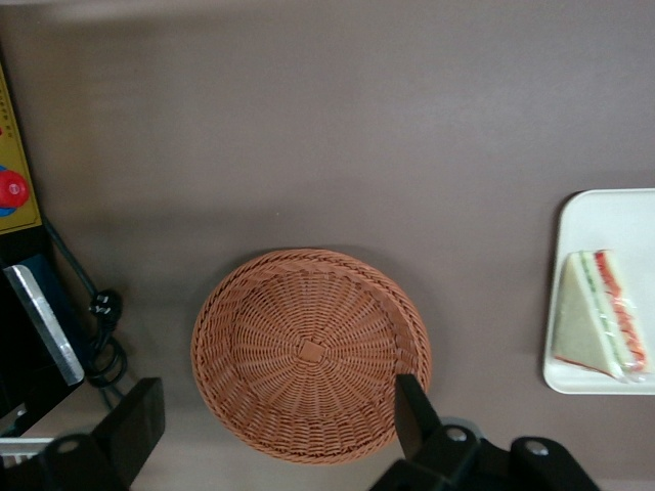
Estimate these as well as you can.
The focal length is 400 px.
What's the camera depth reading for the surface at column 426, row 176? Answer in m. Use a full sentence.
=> The estimated depth of the surface at column 426, row 176 from the camera is 0.47 m.
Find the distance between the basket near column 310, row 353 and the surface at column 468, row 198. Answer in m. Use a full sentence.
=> A string stretched from the basket near column 310, row 353 to the surface at column 468, row 198 would measure 0.28 m.
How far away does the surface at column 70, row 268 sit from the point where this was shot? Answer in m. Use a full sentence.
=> The camera's distance to the surface at column 70, row 268 comes out to 0.53 m.
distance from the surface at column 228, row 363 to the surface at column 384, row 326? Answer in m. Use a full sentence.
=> The distance from the surface at column 228, row 363 to the surface at column 384, row 326 is 0.21 m.
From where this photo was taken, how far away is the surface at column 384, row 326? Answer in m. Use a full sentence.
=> From the lens, the surface at column 384, row 326 is about 0.50 m away.
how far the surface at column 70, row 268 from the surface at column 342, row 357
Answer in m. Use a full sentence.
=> The distance separating the surface at column 70, row 268 and the surface at column 342, row 357 is roughly 0.38 m.
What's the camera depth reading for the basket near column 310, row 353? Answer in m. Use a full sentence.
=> From the viewpoint of this photo, the basket near column 310, row 353 is 0.52 m away.
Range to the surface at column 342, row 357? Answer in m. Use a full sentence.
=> The surface at column 342, row 357 has a depth from the camera of 0.52 m.
